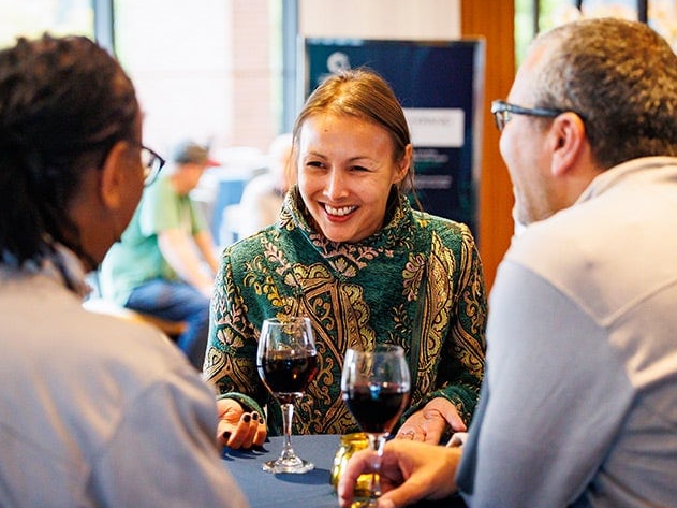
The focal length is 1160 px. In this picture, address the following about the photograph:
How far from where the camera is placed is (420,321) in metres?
2.48

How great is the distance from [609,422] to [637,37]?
22.1 inches

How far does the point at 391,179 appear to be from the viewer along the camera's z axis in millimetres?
2543

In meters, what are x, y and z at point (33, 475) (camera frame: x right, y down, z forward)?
(-0.31, 0.23, 1.18)

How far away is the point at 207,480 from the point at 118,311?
488cm

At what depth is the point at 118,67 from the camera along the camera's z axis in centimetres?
140

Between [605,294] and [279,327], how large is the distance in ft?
2.30

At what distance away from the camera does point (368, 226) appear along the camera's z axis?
2524mm

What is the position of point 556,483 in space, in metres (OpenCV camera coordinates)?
(0.29, 0.30, 1.52)

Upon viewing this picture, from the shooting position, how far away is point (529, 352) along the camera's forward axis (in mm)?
1508

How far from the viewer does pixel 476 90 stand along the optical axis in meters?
5.82

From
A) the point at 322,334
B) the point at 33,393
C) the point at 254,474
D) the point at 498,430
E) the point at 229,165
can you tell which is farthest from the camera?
the point at 229,165

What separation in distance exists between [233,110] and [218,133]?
0.19 metres

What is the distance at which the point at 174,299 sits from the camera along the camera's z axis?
6.13 m

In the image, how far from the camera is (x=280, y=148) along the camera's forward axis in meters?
6.31

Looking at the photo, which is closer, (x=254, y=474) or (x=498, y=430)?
(x=498, y=430)

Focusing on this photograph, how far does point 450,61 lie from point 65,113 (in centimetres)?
462

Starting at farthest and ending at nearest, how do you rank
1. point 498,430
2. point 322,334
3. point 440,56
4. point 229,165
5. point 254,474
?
point 229,165
point 440,56
point 322,334
point 254,474
point 498,430

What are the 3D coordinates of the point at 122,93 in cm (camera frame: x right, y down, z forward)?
(-26, -19, 138)

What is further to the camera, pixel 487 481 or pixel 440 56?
pixel 440 56

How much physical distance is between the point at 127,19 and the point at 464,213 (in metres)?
2.78

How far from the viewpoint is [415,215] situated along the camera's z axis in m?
2.62

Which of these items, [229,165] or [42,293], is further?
[229,165]
